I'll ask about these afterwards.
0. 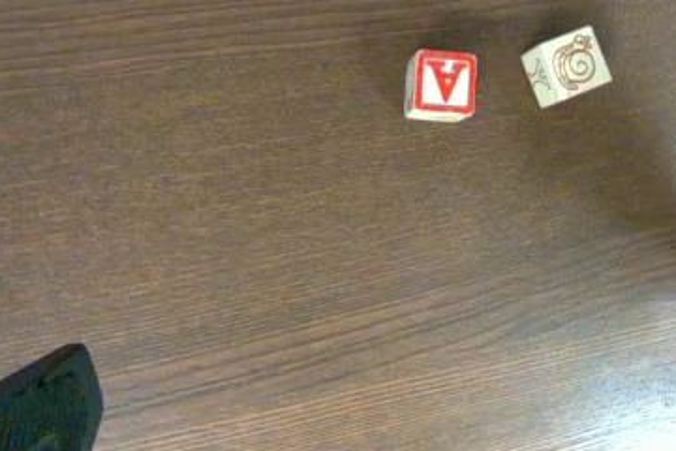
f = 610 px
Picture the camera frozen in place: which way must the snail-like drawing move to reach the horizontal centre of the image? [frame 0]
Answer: left
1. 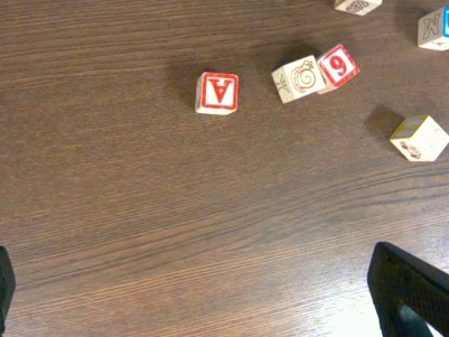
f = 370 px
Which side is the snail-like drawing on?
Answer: right
